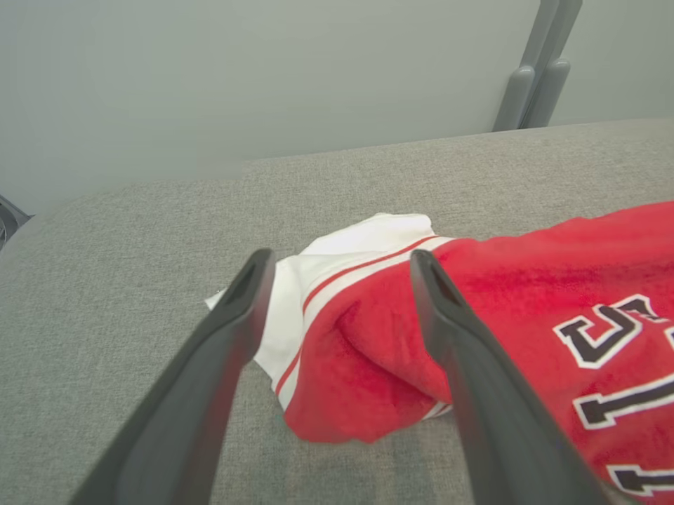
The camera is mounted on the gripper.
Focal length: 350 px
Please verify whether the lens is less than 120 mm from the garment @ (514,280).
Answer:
no
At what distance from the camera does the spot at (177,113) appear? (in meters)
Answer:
Roughly 0.457 m from the viewpoint.
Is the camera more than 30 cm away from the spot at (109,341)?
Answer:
no
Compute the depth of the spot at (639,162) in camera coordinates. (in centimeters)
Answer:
It's about 23.5 cm away.
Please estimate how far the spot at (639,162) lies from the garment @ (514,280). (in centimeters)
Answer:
Straight line: 17.3 cm.
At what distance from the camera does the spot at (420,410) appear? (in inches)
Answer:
About 5.5 in from the camera.
